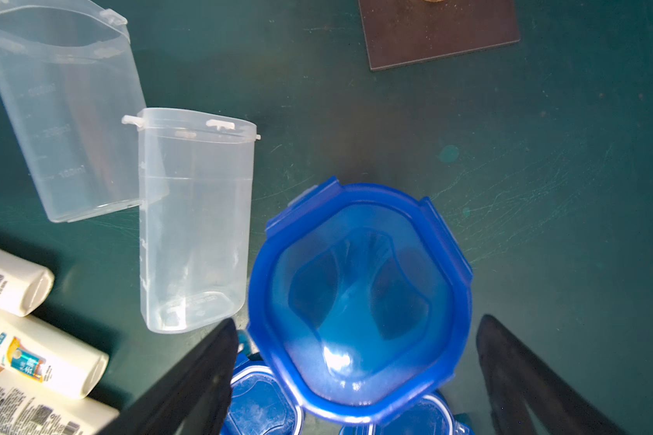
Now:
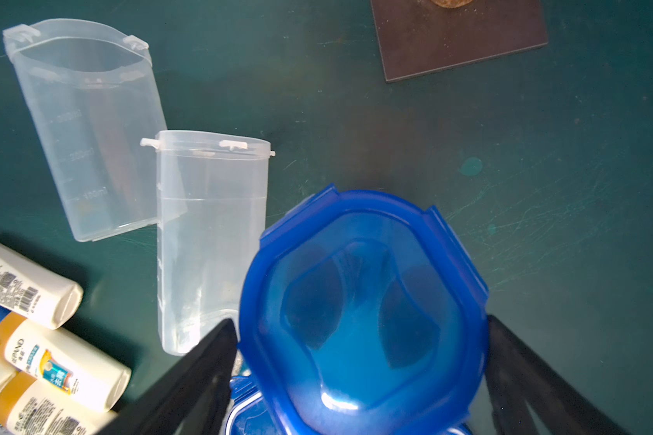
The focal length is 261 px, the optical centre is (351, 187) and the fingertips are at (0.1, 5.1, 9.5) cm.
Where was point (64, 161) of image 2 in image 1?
[37, 137]
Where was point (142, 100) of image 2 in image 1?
[121, 78]
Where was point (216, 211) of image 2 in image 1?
[201, 193]
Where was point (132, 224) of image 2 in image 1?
[112, 204]
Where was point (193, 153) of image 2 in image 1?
[176, 134]
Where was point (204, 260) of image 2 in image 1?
[190, 242]
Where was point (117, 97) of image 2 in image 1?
[94, 73]
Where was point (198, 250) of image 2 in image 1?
[183, 232]
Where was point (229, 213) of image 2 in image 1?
[215, 196]
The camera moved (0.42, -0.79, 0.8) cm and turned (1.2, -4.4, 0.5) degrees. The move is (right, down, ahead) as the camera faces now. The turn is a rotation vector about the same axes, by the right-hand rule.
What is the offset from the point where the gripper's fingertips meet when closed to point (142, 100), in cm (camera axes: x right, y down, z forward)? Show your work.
Same point in image 1: (121, 78)
Lens distortion: small
Without the rotation = (121, 78) rotated by (-1.2, 4.4, -0.5) degrees = (155, 93)
Shift in x = 155 - 142 = 13 px
Pixels from centre = 155 - 351 = -196 px
Depth = (focal length * move right - pixels from centre * move ahead) / shift = (261 * 0.42 - (-196) * 0.8) / 13 = (109.62 - (-156.8)) / 13 = 266.42 / 13 = 20.5 cm
Right of the camera ≈ -16.5 cm
Down from the camera ≈ -6.3 cm
From the fingertips = (right, down, depth) - fingertips = (-16.5, -6.3, 20.5) - (0.1, 5.1, 9.5) = (-16.6, -11.4, 11.0) cm
Between the fingers? no
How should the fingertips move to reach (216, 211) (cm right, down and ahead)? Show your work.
Same point in image 1: (201, 193)
Lens distortion: small, but non-square pixels can throw off triangulation
Estimated depth ≈ 18.1 cm
Right of the camera = (x - centre x) * depth / focal length = (216 - 351) * 18.1 / 261 = -9.4 cm
Down from the camera = (y - centre y) * depth / focal length = (211 - 187) * 18.1 / 261 = 1.7 cm
From the fingertips = (right, down, depth) - fingertips = (-9.4, 1.7, 18.1) - (0.1, 5.1, 9.5) = (-9.5, -3.4, 8.6) cm
Between the fingers? no
